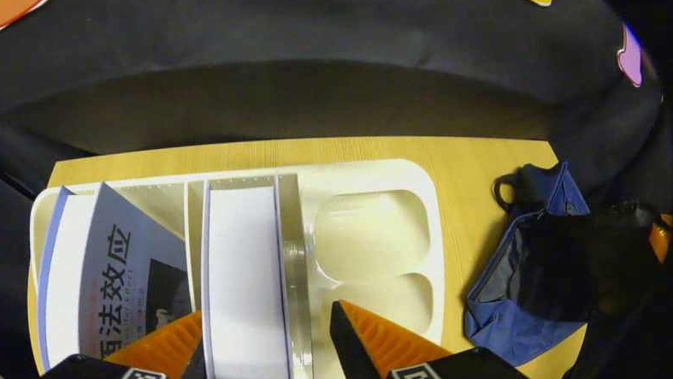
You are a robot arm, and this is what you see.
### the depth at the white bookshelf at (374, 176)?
It's about 191 mm away.

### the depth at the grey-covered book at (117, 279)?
It's about 92 mm away.

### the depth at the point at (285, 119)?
It's about 359 mm away.

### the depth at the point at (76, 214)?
It's about 82 mm away.

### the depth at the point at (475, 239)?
It's about 392 mm away.

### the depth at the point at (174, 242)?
It's about 171 mm away.

